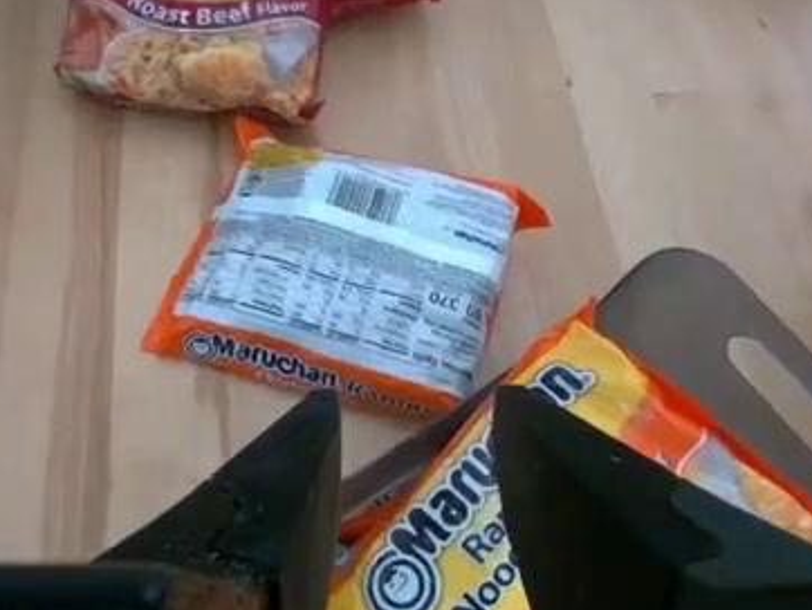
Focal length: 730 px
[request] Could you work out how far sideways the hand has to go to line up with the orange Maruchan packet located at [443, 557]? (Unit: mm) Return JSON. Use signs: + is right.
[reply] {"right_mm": 19}
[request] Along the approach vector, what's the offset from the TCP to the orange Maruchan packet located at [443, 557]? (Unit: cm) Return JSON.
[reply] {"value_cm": 8.1}
